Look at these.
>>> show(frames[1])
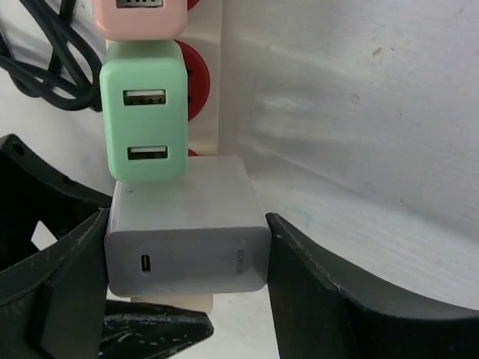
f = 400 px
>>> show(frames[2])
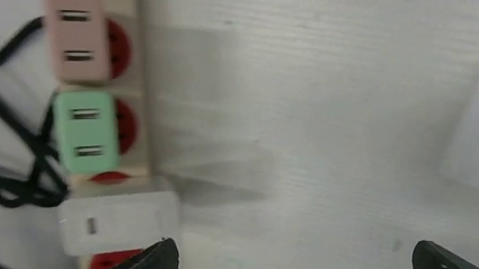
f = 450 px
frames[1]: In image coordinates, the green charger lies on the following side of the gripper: left.
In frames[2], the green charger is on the left.
